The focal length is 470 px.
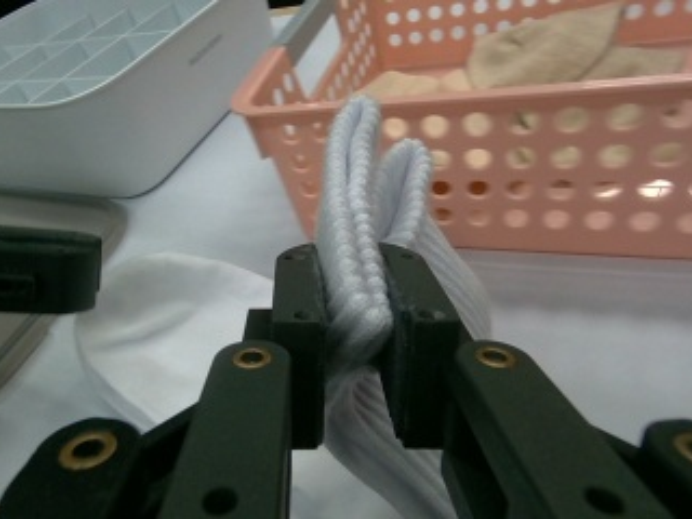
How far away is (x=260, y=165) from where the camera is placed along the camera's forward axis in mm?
311

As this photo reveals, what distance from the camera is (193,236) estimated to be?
0.895ft

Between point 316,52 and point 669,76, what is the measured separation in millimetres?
333

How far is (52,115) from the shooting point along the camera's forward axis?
0.863 feet

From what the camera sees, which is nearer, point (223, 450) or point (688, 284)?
point (223, 450)

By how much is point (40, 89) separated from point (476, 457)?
0.44m

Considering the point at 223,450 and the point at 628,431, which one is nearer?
the point at 223,450

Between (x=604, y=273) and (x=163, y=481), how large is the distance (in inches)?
7.58

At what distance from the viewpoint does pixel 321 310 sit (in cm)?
7.9

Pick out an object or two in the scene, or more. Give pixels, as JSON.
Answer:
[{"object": "cuff", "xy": [370, 176]}]

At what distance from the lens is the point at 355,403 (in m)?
0.09

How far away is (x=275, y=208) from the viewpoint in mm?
275

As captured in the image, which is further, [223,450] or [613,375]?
[613,375]

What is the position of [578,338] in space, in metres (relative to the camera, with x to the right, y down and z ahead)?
(0.086, 0.030, 0.183)

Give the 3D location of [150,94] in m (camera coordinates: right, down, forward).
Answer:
(-0.125, -0.106, 0.291)

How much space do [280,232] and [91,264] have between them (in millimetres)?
114

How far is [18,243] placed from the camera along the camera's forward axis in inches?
6.01

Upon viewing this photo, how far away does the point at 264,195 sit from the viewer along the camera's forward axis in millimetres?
287
